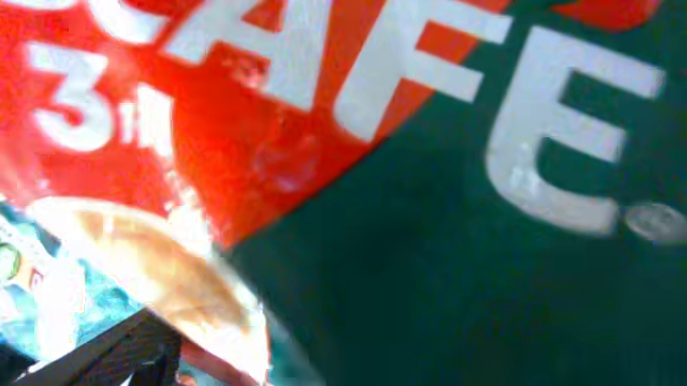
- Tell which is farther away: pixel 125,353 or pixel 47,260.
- pixel 47,260
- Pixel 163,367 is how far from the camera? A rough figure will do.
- 3 inches
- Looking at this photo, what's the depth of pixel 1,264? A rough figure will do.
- 4 inches
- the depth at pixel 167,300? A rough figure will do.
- 3 inches
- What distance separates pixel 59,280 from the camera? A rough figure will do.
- 4 inches
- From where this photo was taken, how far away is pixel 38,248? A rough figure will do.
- 4 inches
